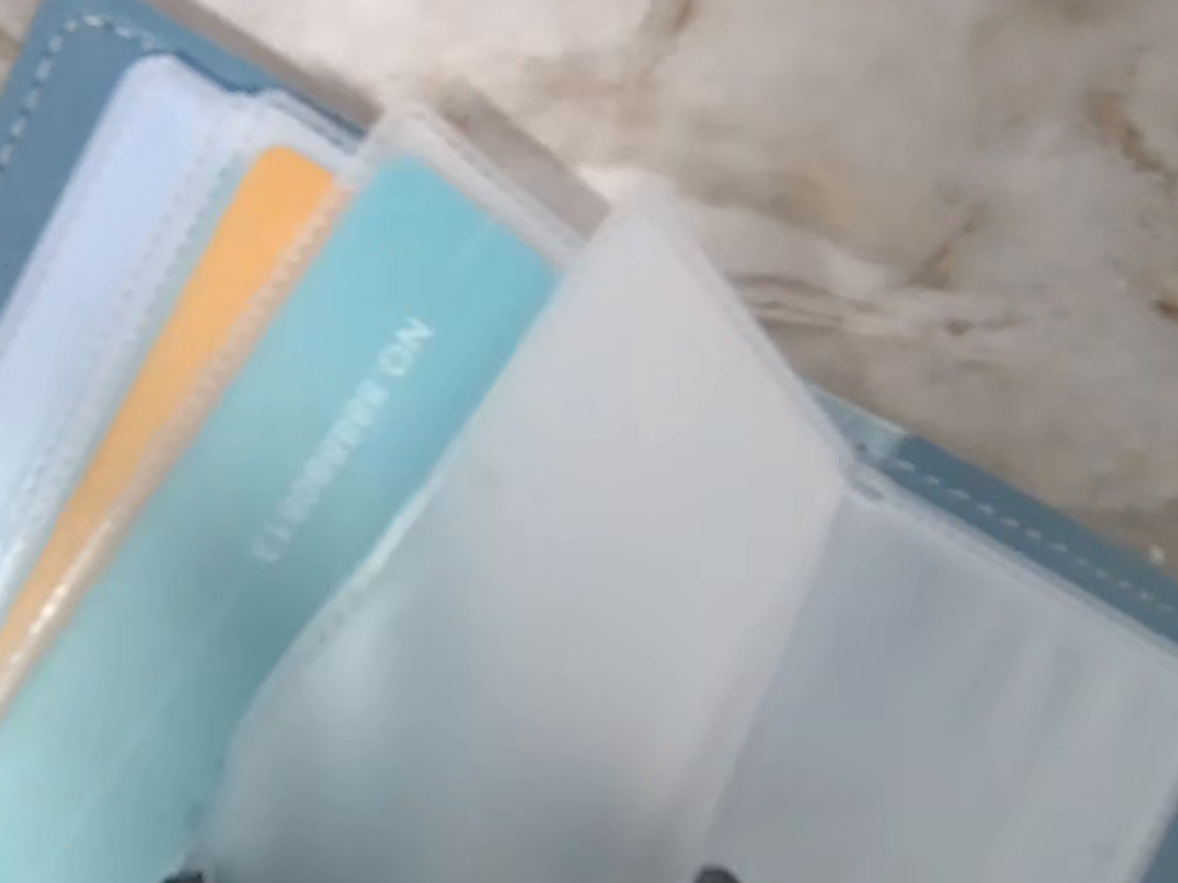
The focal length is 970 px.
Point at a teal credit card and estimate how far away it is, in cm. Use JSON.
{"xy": [62, 826], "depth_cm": 9.7}
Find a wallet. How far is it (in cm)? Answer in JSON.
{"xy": [350, 555], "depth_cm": 9.8}
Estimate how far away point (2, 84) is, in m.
0.101
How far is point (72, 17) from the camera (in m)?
0.096
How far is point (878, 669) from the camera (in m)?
0.103
